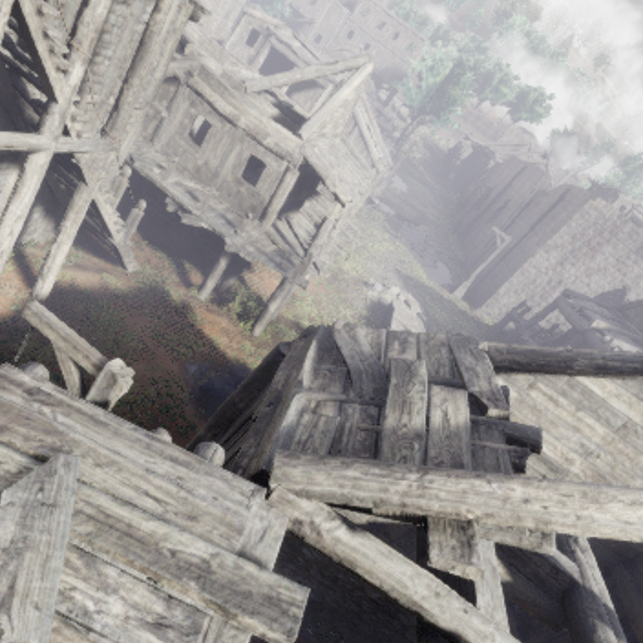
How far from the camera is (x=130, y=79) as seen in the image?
40.6 ft

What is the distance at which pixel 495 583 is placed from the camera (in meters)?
6.25

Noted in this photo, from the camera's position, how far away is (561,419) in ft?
32.5

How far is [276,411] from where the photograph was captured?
709cm

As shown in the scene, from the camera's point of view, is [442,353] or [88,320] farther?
[88,320]

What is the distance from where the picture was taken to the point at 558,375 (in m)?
9.75

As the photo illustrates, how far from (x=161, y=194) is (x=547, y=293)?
27.0 metres

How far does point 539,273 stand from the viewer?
39.2 metres

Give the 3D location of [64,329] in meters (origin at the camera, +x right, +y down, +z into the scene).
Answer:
(-3.10, 0.10, 6.68)

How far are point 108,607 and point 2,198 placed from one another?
13.6 metres

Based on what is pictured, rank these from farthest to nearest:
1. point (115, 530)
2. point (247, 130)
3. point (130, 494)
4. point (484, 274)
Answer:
point (484, 274), point (247, 130), point (130, 494), point (115, 530)

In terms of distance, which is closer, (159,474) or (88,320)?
(159,474)

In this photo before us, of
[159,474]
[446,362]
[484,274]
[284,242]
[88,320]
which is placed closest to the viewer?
[159,474]

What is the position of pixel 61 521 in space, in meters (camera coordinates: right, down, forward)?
(-1.77, 1.36, 3.62)

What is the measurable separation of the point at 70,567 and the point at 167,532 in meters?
0.75

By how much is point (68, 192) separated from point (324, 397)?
1273 cm

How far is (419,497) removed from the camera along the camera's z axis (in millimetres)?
5109

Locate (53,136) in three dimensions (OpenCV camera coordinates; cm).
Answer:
(-504, -346, 1071)

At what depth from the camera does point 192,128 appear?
2324 centimetres

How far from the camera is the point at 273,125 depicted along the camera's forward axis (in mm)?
20465

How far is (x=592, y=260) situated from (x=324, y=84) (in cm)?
1922

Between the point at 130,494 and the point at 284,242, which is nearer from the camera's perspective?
the point at 130,494

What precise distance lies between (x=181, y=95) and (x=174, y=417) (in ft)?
39.6
